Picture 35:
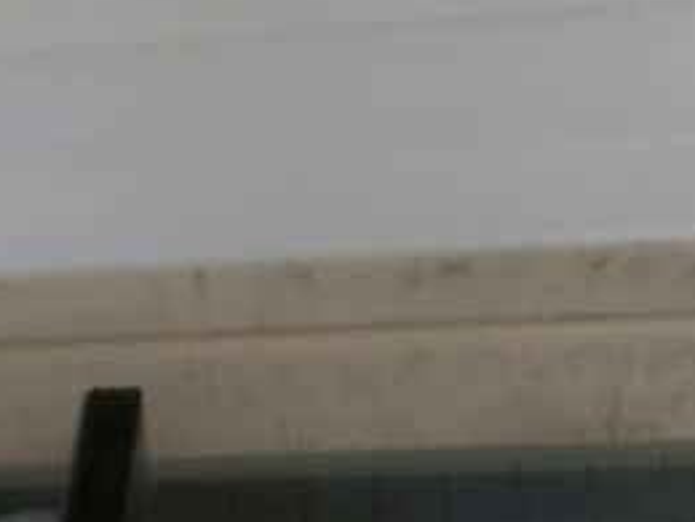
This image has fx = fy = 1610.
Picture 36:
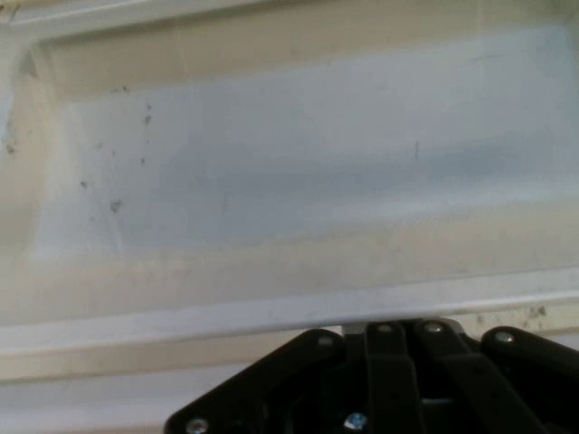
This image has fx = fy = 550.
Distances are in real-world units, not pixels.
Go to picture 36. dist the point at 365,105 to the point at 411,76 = 3 cm
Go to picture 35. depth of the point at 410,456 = 28 cm
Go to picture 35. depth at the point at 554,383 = 27 cm
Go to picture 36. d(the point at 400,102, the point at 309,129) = 5 cm
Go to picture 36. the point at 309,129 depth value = 32 cm
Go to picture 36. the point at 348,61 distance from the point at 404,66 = 3 cm
